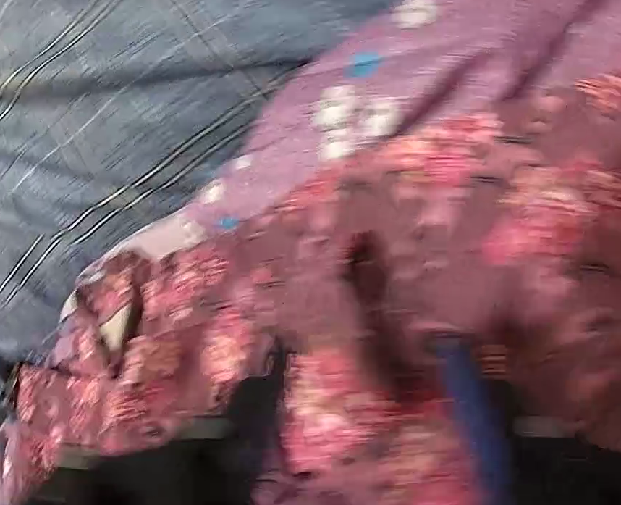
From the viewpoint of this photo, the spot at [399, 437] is 6.0 inches away.
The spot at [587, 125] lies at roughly 6.1 inches from the camera.
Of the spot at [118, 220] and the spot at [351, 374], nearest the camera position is the spot at [351, 374].
